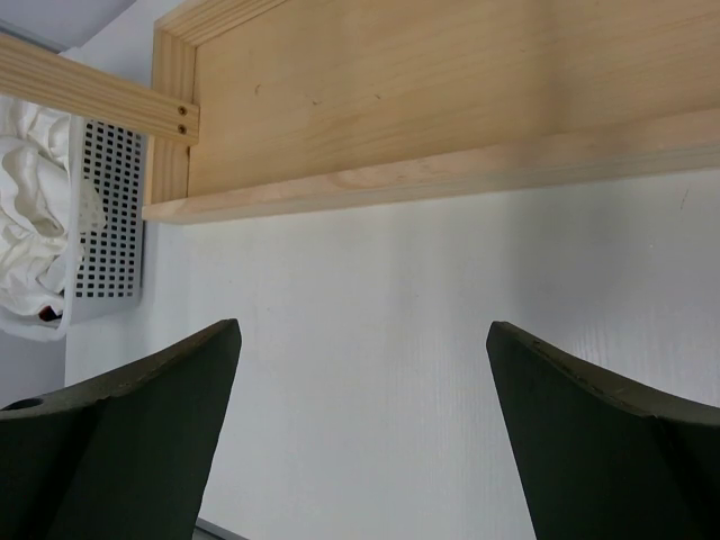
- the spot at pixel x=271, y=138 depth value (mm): 453
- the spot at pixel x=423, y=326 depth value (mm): 345
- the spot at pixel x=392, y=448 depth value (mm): 363
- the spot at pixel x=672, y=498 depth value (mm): 63
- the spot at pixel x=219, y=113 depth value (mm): 508
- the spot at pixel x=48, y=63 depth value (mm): 364
